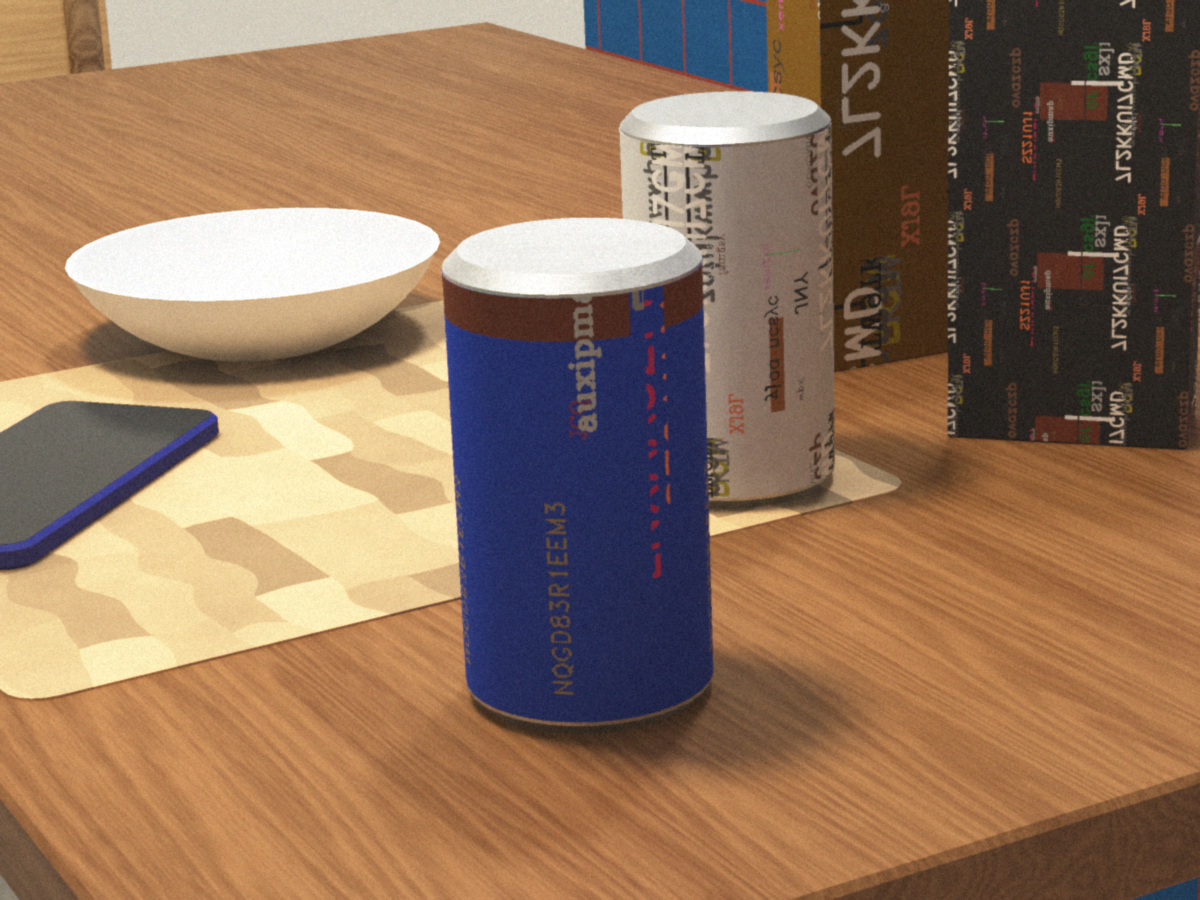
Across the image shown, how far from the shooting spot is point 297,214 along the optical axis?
1.090m

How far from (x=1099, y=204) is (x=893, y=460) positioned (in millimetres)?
107

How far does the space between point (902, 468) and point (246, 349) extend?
0.879ft

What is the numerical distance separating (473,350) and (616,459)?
45 mm

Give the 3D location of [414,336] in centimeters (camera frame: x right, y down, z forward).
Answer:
(-7.3, -4.5, 102.9)

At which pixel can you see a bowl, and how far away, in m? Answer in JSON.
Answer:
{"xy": [250, 270], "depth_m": 1.082}

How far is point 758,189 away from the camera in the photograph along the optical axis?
790 millimetres

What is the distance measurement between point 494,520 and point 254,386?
335 millimetres

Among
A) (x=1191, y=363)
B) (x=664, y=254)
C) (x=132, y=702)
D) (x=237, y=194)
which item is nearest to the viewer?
(x=664, y=254)

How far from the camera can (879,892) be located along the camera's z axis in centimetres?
59.3

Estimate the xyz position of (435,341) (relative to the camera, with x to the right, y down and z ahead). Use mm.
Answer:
(-64, -42, 1021)

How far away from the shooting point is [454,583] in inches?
30.43

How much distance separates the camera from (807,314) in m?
0.811

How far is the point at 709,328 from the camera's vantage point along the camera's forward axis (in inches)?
31.63

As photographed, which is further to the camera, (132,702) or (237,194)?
(237,194)

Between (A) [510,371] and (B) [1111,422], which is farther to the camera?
(B) [1111,422]

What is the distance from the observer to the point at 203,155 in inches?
54.35

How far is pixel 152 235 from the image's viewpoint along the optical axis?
1.072 m
